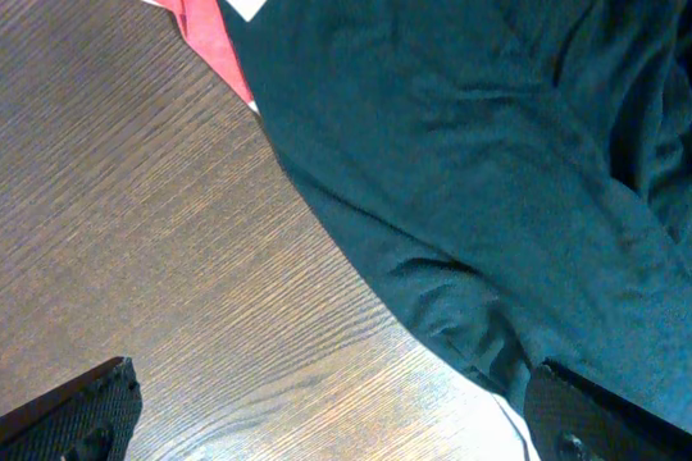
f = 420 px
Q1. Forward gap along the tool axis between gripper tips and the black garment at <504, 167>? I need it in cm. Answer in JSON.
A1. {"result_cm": 16.9}

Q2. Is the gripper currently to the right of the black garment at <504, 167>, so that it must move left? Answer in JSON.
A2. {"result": false}

